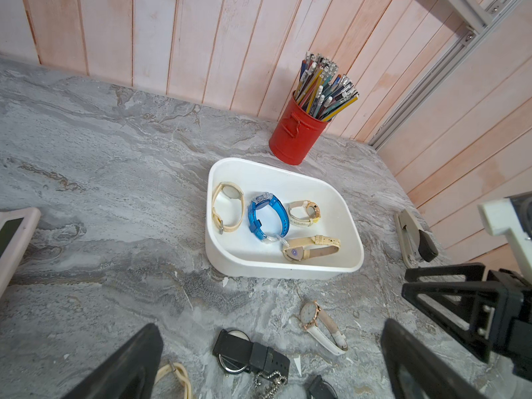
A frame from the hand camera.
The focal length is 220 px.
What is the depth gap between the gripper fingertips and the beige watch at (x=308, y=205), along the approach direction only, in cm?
I'd say 30.3 cm.
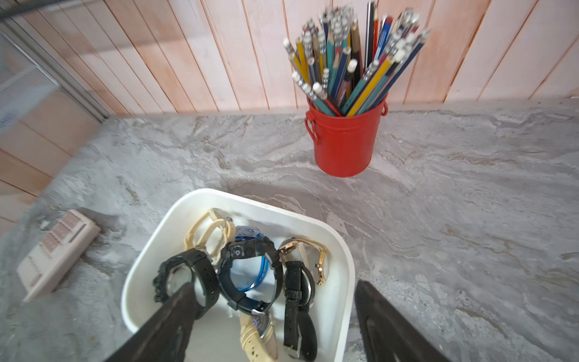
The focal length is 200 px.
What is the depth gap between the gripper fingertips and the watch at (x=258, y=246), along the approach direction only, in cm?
I'd say 10.7 cm.
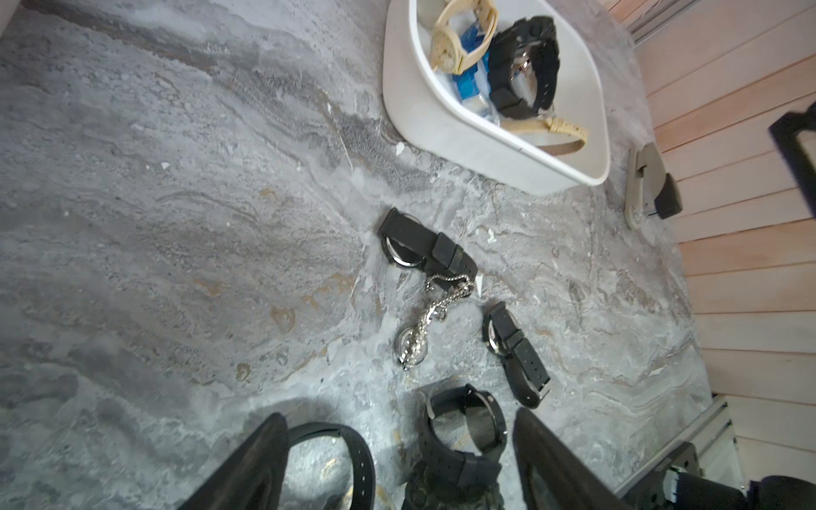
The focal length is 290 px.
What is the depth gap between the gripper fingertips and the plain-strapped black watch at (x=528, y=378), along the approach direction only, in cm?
I'd say 11.1 cm.
